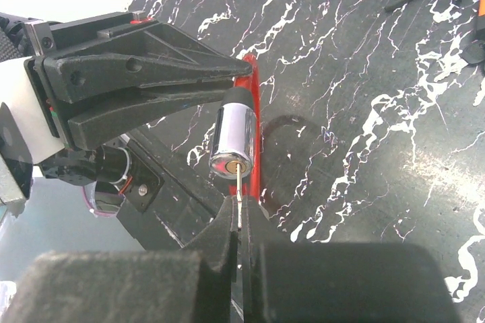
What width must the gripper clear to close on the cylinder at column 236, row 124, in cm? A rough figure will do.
2 centimetres
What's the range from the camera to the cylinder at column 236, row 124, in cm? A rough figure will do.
16 centimetres
